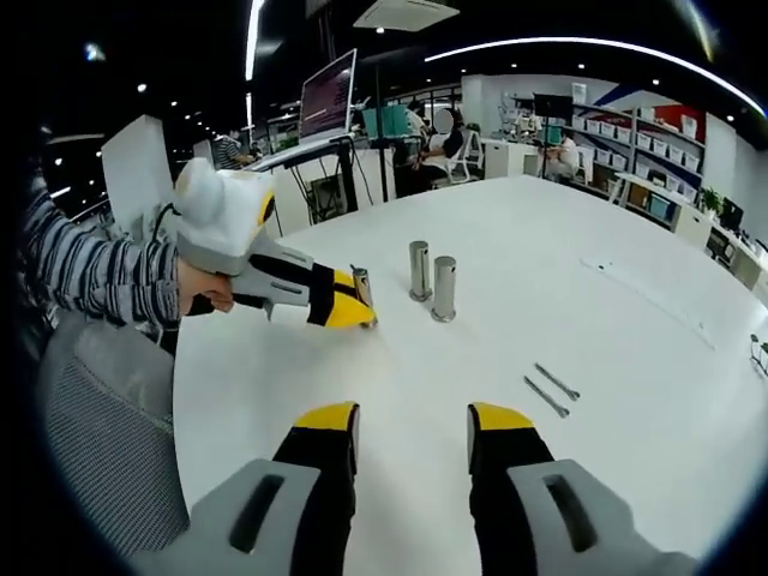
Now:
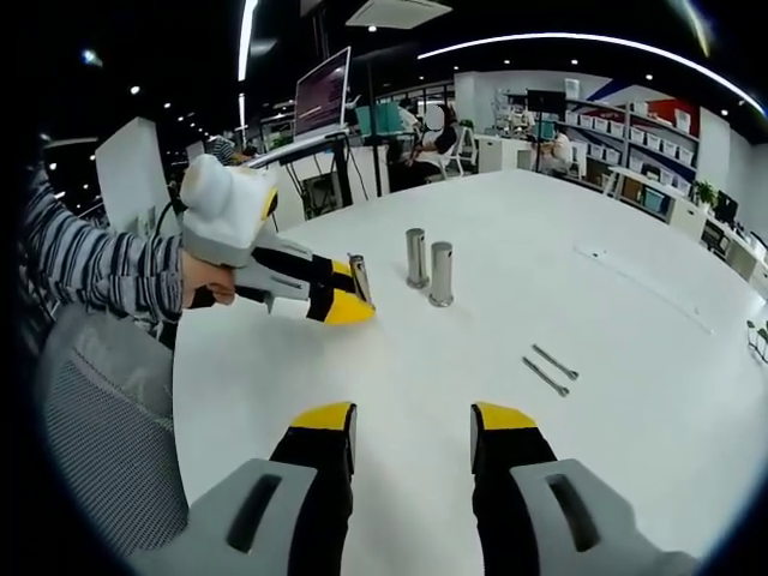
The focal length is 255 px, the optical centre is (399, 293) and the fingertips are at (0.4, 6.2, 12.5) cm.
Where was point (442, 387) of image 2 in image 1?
[442, 402]
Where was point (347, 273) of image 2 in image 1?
[349, 284]
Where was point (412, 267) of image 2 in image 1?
[415, 279]
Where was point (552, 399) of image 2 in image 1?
[553, 417]
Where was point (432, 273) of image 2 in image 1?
[435, 287]
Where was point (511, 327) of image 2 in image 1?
[514, 342]
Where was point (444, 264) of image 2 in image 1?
[447, 279]
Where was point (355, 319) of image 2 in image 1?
[357, 325]
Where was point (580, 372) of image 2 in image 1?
[581, 393]
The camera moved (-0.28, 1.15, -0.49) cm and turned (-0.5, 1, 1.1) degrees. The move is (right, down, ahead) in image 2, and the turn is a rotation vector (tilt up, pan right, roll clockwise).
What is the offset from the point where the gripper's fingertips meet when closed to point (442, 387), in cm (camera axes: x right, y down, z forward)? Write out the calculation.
Same point in image 1: (442, 402)
Lens distortion: too large to triangulate
Depth ≈ 18.5 cm
Right of the camera ≈ 3.3 cm
Down from the camera ≈ 7.2 cm
Offset = (right, down, depth) - fingertips = (3.3, 7.2, 18.5) - (0.4, 6.2, 12.5) = (2.9, 1.0, 6.0) cm
Is that point where the fingertips would close? no
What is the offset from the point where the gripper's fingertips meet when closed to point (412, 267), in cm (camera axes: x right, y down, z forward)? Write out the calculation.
Same point in image 1: (415, 279)
Lens distortion: small
Corrected for the turn = (415, 279) rotated by (0.5, -1, -1.1) degrees = (410, 277)
Disparity in y = 277 - 267 = 10 px
Pixels from centre = 277 - 293 = -16 px
Depth = (focal length · move down - pixels from centre · move ahead) / disparity = (255 · 1.15 - (-16) · (-0.49)) / 10 = (293.25 - 7.84) / 10 = 285.41 / 10 = 28.5 cm
Right of the camera = (x - centre x) · depth / focal length = (412 - 399) · 28.5 / 255 = 1.5 cm
Down from the camera = (y - centre y) · depth / focal length = (267 - 293) · 28.5 / 255 = -2.9 cm
Offset = (right, down, depth) - fingertips = (1.5, -2.9, 28.5) - (0.4, 6.2, 12.5) = (1.1, -9.1, 16.0) cm
Is that point where the fingertips would close? no
